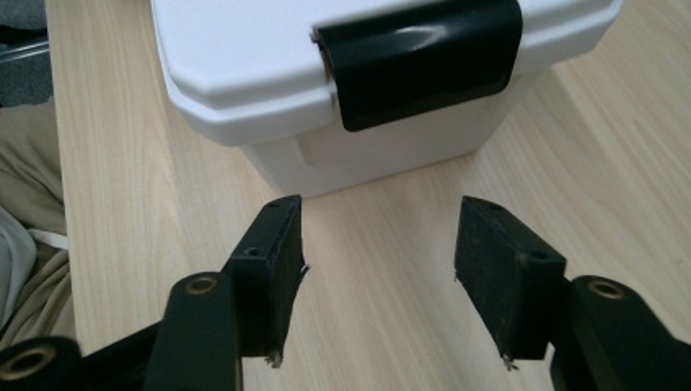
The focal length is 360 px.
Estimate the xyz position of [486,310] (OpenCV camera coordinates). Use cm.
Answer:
(3.4, 2.8, 8.5)

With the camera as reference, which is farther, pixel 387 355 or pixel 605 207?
pixel 605 207

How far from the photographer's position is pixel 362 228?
0.809 feet

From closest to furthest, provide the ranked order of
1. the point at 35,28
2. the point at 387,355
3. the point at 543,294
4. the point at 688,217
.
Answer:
the point at 543,294
the point at 387,355
the point at 688,217
the point at 35,28

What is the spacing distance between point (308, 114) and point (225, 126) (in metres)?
0.030

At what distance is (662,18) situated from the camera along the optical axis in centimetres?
29.7

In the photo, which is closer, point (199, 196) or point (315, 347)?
point (315, 347)

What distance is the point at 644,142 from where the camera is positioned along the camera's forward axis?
26.1 cm

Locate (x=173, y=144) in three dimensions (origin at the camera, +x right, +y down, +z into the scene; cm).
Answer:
(-13.3, -4.0, 27.3)

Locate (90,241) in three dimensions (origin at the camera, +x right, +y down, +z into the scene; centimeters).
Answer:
(-18.2, 3.3, 25.1)

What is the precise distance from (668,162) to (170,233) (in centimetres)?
36.3

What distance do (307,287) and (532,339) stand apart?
17.6 cm

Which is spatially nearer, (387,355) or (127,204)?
(387,355)

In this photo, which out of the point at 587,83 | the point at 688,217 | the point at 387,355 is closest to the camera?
the point at 387,355

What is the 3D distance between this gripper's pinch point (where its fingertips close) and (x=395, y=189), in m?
0.145

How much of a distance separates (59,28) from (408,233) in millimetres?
353

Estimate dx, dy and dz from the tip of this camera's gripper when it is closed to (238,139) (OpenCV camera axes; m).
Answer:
(-0.049, -0.027, 0.020)

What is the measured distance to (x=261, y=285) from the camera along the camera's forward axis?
72mm

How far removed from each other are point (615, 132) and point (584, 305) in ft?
0.874

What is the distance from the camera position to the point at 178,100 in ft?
0.409

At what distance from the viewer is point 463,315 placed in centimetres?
22.6

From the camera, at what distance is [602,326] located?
5.7 centimetres

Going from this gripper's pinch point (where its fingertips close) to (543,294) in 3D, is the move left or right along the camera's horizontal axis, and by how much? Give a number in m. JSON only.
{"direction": "right", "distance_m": 0.031}

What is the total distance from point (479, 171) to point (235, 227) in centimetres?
18.0

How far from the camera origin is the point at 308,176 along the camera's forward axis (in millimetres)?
212

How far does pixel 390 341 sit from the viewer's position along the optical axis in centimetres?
22.3

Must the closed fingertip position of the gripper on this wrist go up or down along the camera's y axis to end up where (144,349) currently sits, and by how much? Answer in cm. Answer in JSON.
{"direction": "down", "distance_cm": 2.2}
